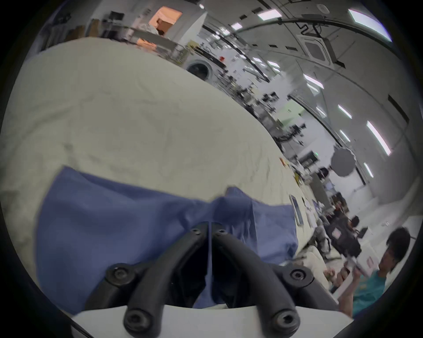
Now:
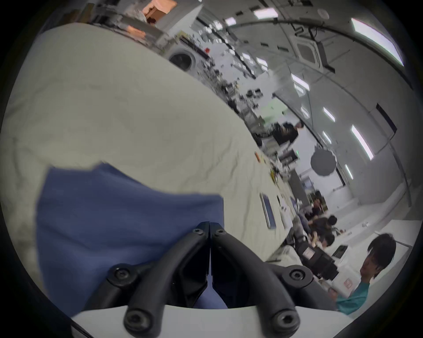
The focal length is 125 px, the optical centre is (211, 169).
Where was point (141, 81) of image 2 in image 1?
[183, 97]
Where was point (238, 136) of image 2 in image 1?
[264, 143]
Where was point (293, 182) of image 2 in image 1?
[314, 185]
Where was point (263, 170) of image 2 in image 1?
[289, 174]
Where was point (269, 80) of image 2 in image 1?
[283, 82]
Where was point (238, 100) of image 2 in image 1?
[255, 104]
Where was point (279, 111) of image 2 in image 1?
[295, 113]
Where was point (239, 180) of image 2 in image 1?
[273, 183]
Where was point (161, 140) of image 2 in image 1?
[216, 152]
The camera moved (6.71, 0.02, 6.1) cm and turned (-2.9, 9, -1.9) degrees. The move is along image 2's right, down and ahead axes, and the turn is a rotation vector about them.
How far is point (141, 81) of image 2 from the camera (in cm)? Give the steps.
Same point in image 1: (183, 97)
Lens distortion: too large to triangulate
Depth by eye ≈ 26.9 cm
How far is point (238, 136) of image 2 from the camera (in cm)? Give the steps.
Same point in image 1: (264, 143)
Lens distortion: small
Without the rotation = (264, 143) rotated by (2.9, -9, 1.9) degrees = (243, 139)
Shift in x = 243 − 238 = 5 px, too small to triangulate
Depth by eye ≈ 69.9 cm
